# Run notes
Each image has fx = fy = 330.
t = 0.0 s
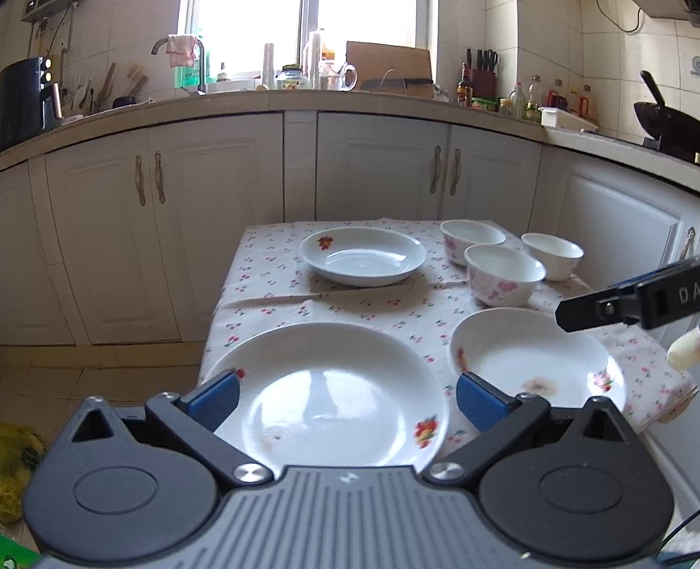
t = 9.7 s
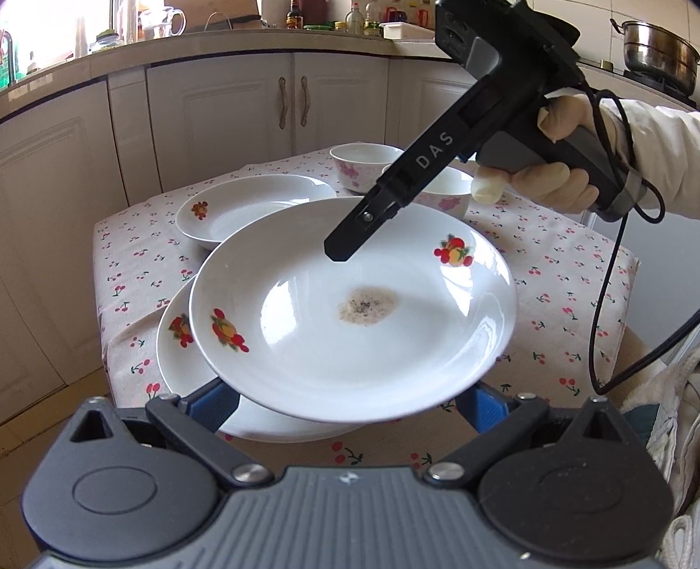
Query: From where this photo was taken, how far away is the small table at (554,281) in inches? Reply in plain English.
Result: Looking through the camera, the small table at (554,281) is about 11.5 inches away.
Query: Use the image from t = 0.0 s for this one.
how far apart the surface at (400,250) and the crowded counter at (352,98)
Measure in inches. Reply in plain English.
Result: distance from the surface at (400,250) to the crowded counter at (352,98) is roughly 18.6 inches
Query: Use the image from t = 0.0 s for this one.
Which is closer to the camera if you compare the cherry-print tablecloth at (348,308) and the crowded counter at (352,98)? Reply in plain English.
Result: Comparing the cherry-print tablecloth at (348,308) with the crowded counter at (352,98), the nearer to the camera is the cherry-print tablecloth.
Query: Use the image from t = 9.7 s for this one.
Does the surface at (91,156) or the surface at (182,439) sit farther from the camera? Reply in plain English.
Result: Comparing the surface at (182,439) and the surface at (91,156), the more distant object is the surface at (91,156).
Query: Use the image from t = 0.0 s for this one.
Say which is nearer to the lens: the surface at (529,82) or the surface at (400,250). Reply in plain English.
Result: Of the two, the surface at (529,82) and the surface at (400,250), the one nearest the camera is the surface at (400,250).
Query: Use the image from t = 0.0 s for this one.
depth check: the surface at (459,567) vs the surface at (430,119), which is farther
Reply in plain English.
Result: Of the surface at (459,567) and the surface at (430,119), the more distant from the viewpoint is the surface at (430,119).
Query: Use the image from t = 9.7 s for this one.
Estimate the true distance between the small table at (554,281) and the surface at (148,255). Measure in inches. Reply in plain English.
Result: From the small table at (554,281) to the surface at (148,255) it is 17.0 inches.
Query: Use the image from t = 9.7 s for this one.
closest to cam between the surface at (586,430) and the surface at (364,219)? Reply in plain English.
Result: Between the surface at (586,430) and the surface at (364,219), the one more in the foreground is the surface at (586,430).
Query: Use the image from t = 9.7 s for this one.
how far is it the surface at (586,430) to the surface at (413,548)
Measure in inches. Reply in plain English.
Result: Straight-line distance, the surface at (586,430) to the surface at (413,548): 2.3 inches.
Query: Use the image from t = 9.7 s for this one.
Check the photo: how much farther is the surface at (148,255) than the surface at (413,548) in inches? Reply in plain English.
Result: The depth of the surface at (148,255) exceeds that of the surface at (413,548) by 11.1 inches.
